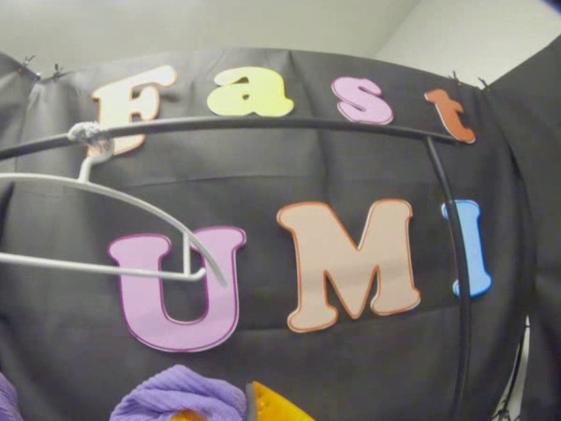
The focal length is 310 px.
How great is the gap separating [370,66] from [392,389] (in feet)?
3.97

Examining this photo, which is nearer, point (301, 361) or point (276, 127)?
point (276, 127)

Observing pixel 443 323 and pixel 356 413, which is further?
pixel 443 323

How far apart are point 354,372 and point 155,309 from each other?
0.47 meters

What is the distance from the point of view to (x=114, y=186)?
64.4cm

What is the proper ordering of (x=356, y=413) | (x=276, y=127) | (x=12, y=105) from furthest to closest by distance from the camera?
(x=12, y=105) → (x=356, y=413) → (x=276, y=127)

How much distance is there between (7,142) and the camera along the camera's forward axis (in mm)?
588

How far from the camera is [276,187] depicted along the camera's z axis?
26.98 inches

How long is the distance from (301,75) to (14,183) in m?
0.94

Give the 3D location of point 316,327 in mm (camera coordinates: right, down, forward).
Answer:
(81, 273, 582)

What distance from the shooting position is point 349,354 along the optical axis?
57.7cm

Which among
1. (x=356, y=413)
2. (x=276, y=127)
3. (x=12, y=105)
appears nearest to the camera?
(x=276, y=127)

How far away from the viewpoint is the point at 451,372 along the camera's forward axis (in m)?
0.60

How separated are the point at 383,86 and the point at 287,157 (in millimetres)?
576

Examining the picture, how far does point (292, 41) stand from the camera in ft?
4.64

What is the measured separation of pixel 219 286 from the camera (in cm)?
58.9

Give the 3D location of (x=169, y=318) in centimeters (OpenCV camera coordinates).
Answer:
(-22.9, 25.0, 55.1)

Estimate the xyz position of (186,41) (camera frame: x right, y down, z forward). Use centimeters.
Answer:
(-39.2, -94.8, 118.6)

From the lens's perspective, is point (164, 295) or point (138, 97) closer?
point (164, 295)

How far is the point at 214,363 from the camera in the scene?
1.730 ft

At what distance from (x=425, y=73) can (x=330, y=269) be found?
1.11 m

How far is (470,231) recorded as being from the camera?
0.75 meters

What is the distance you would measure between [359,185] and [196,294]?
482mm
